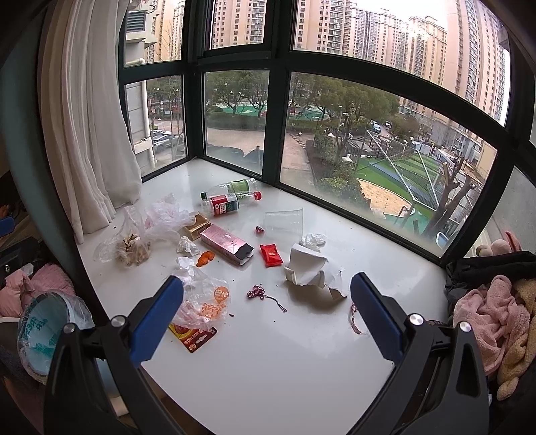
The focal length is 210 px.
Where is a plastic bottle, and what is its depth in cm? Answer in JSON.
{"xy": [220, 204], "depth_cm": 68.3}
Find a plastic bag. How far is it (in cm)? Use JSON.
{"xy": [203, 310], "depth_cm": 42.9}
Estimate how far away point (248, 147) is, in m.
0.889
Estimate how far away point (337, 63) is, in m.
0.465
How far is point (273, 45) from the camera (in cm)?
52.1
